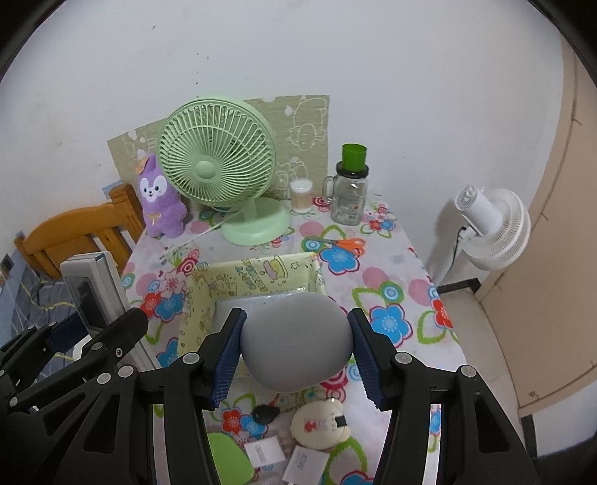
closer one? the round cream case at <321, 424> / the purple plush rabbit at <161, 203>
round cream case
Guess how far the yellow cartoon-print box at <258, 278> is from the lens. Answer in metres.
0.364
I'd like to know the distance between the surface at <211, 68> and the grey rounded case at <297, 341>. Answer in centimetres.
55.5
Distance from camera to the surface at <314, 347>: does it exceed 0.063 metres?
Yes.
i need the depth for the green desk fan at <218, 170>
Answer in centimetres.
32.8
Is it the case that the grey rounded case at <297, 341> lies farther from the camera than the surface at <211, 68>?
No.
